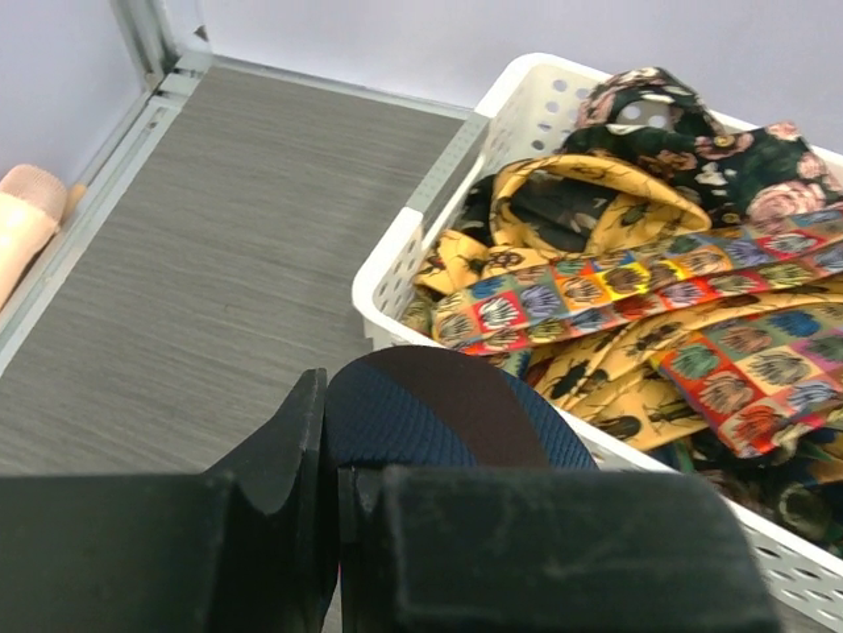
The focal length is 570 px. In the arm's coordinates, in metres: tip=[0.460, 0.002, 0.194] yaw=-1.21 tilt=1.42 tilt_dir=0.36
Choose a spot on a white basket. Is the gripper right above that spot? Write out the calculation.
White basket: pixel (514, 128)
Spot straight below the gripper: (340, 526)
Offset right in the image ≈ 0.110 m
Offset up in the image ≈ 0.219 m
Image right, in the arm's axes = (cos(yaw), sin(yaw)) = (cos(-1.21), sin(-1.21)) = (0.353, -0.936)
Image up, in the arm's axes = (-sin(yaw), cos(yaw)) = (0.936, 0.353)
Move = offset right * image right + offset up * image up = 0.110 * (0.353, -0.936) + 0.219 * (0.936, 0.353) = (0.244, -0.026) m
Goal = tip + move = (0.460, 0.002) + (0.244, -0.026) = (0.704, -0.024) m
Length of the move = sqrt(0.244^2 + (-0.026)^2) = 0.245 m
Lined up (within 0.02 m)? 0.245 >= 0.02, so no
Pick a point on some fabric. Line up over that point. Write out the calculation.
Fabric: pixel (657, 271)
Spot straight below the gripper: (340, 526)
Offset right in the image ≈ 0.159 m
Offset up in the image ≈ 0.102 m
Image right, in the arm's axes = (cos(yaw), sin(yaw)) = (cos(-1.21), sin(-1.21)) = (0.353, -0.936)
Image up, in the arm's axes = (-sin(yaw), cos(yaw)) = (0.936, 0.353)
Move = offset right * image right + offset up * image up = 0.159 * (0.353, -0.936) + 0.102 * (0.936, 0.353) = (0.152, -0.113) m
Goal = tip + move = (0.460, 0.002) + (0.152, -0.113) = (0.612, -0.111) m
Length of the move = sqrt(0.152^2 + (-0.113)^2) = 0.189 m
Lined up already (within 0.02 m)? 0.189 >= 0.02, so no
